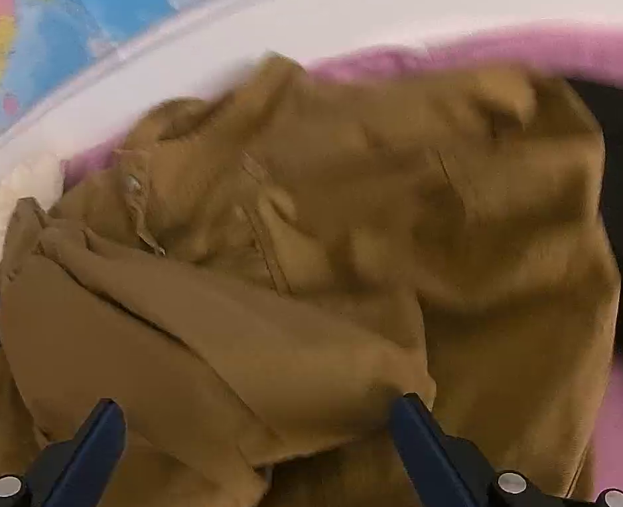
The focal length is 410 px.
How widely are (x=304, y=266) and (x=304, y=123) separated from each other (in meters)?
0.10

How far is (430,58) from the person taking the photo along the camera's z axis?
258 mm

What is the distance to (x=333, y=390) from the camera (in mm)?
119

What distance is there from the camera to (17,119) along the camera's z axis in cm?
36.9

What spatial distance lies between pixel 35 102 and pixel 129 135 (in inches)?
6.34

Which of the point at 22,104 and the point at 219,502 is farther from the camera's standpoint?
the point at 22,104

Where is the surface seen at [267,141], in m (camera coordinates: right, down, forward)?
(-0.027, -0.071, 0.248)

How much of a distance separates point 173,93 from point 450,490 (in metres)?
0.35

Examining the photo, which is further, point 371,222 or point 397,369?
point 371,222

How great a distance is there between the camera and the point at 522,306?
0.451 feet

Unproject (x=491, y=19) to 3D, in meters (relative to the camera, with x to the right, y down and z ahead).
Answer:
(0.128, -0.162, 0.224)

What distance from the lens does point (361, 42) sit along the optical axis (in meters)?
0.26

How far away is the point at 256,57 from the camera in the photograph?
0.29 meters

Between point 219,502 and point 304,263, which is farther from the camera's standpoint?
point 304,263

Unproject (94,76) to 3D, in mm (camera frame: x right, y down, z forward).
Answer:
(-197, -176, 318)

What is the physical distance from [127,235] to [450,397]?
220 millimetres

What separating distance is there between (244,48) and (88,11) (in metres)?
0.15

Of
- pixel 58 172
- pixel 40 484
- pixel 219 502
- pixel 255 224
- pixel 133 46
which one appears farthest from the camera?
pixel 58 172

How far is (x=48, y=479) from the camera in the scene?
6.1 centimetres

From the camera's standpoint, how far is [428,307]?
0.15m

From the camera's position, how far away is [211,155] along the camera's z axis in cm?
25.8

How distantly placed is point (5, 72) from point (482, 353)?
491mm

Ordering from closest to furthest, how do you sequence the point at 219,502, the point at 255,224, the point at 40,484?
the point at 40,484
the point at 219,502
the point at 255,224
